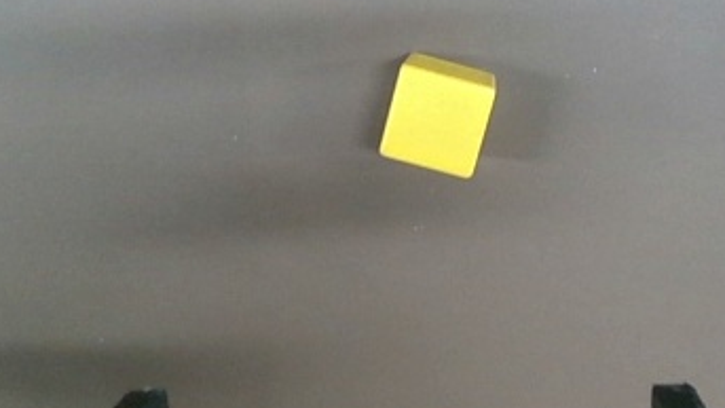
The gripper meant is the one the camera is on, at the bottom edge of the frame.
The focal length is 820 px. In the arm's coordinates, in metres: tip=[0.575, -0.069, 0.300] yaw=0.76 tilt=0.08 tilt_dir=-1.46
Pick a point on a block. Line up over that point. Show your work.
Block: pixel (444, 100)
Spot straight below the gripper: (465, 128)
Offset right in the image ≈ -0.010 m
Offset up in the image ≈ 0.015 m
Image right, in the arm's axes = (cos(yaw), sin(yaw)) = (cos(0.76), sin(0.76)) = (0.725, 0.689)
Image up, in the arm's axes = (-sin(yaw), cos(yaw)) = (-0.689, 0.725)
Move = offset right × image right + offset up × image up = -0.010 × (0.725, 0.689) + 0.015 × (-0.689, 0.725) = (-0.018, 0.004) m
New position = tip + move = (0.575, -0.069) + (-0.018, 0.004) = (0.557, -0.065) m
Distance to move = √((-0.018)² + 0.004²) = 0.018 m
Lined up to begin with (within 0.02 m)? 0.018 < 0.02, so yes
